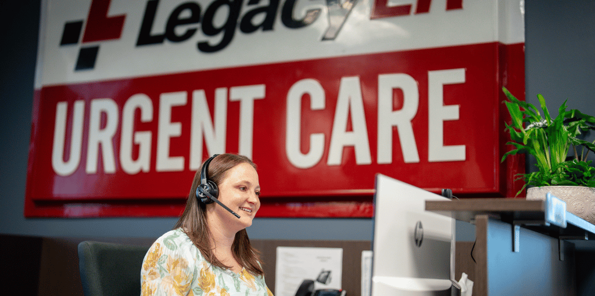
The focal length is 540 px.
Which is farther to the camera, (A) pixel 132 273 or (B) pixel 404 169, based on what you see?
(B) pixel 404 169

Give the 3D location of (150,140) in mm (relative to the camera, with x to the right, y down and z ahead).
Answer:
(-724, -36, 2645)

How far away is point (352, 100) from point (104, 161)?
1.31 m

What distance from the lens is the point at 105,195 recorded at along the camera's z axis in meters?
2.65

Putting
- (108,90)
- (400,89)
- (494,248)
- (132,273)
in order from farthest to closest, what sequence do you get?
1. (108,90)
2. (400,89)
3. (132,273)
4. (494,248)

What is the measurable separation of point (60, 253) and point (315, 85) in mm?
1489

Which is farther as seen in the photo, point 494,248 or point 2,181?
point 2,181

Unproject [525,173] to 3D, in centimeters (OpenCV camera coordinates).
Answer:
(87, 10, 204)

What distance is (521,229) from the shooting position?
4.11ft

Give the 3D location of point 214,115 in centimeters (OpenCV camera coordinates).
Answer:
(-40, -16, 255)

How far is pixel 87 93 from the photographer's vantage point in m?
2.81

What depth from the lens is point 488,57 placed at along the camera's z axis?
2.14 m

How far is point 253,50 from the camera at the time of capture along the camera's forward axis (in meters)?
2.54

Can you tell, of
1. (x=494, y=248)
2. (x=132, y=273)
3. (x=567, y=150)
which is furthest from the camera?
(x=567, y=150)

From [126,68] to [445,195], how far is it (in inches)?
77.5

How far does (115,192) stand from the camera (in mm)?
2645

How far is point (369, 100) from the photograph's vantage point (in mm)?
2314

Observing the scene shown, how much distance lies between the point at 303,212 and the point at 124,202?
3.04 feet

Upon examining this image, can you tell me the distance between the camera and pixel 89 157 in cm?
274

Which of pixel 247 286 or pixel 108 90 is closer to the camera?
pixel 247 286

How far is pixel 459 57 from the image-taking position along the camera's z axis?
2195mm

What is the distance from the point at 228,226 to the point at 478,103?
1.14 m

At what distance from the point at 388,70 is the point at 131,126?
1305mm
